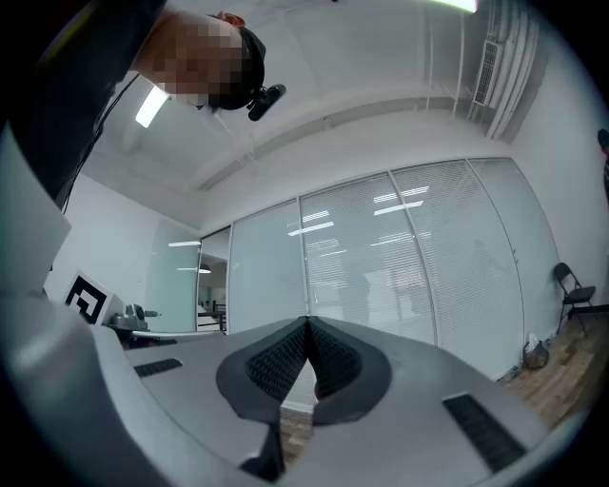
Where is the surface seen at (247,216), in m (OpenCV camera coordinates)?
(-0.765, -0.359, 1.806)

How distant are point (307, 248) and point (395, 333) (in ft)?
3.406

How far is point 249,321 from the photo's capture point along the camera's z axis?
1.360 meters

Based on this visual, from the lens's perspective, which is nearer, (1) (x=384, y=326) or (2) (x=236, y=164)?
(1) (x=384, y=326)

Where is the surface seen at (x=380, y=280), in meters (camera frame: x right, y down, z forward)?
(0.593, 0.293, 1.056)

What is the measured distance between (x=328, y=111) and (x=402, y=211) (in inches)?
61.42

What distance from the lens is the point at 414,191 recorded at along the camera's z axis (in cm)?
112.2

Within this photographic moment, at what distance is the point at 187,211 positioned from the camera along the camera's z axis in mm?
2171

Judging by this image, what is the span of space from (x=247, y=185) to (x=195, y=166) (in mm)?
1080

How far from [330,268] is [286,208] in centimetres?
83.2

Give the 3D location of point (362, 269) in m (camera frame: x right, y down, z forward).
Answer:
(0.464, 0.216, 1.133)

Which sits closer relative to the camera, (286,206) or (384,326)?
(384,326)

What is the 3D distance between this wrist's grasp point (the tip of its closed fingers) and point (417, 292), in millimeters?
1231

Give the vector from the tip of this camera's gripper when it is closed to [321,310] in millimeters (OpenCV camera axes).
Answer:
(137, 517, 1046)

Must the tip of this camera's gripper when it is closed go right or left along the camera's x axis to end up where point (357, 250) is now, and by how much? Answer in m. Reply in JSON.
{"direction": "right", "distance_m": 0.448}

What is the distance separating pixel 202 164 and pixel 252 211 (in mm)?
1380

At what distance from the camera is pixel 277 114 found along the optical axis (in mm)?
1463

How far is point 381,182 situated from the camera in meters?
1.277

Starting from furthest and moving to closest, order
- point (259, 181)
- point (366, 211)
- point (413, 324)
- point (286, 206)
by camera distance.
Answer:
point (259, 181) > point (286, 206) > point (366, 211) > point (413, 324)

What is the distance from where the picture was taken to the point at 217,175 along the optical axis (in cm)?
226.6

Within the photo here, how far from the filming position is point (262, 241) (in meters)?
1.593

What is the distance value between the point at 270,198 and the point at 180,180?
204.7 centimetres

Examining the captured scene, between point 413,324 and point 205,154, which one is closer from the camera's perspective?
point 413,324

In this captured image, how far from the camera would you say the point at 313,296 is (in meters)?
1.210

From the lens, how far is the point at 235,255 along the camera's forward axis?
1695 mm

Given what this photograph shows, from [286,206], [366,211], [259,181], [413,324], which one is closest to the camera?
[413,324]

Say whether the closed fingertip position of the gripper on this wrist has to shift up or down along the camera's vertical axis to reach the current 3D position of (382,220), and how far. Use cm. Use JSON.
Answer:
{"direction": "up", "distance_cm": 26.1}
